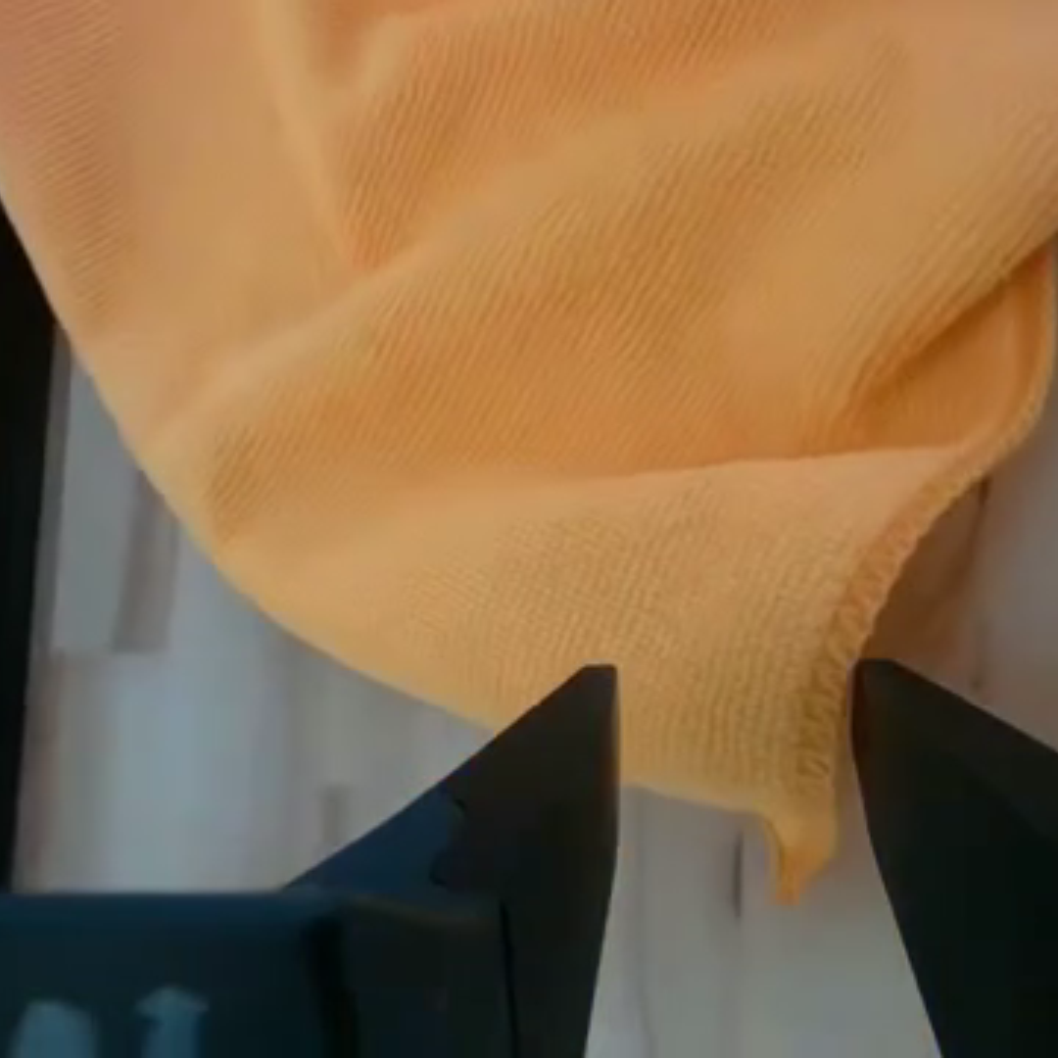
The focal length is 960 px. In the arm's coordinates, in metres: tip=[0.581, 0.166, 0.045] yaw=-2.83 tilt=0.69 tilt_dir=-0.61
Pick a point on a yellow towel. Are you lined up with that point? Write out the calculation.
Yellow towel: at (548, 280)
Going straight down, the gripper lands at: (765, 705)
Offset right in the image ≈ -0.041 m
Offset up in the image ≈ 0.071 m
Image right, in the arm's axes = (cos(yaw), sin(yaw)) = (cos(-2.83), sin(-2.83)) = (-0.952, -0.307)
Image up, in the arm's axes = (-sin(yaw), cos(yaw)) = (0.307, -0.952)
Move = offset right × image right + offset up × image up = -0.041 × (-0.952, -0.307) + 0.071 × (0.307, -0.952) = (0.061, -0.055) m
New position = tip + move = (0.581, 0.166) + (0.061, -0.055) = (0.642, 0.111) m
Distance to move = √(0.061² + (-0.055)²) = 0.082 m
Lined up (within 0.02 m)? 0.082 ≥ 0.02, so no
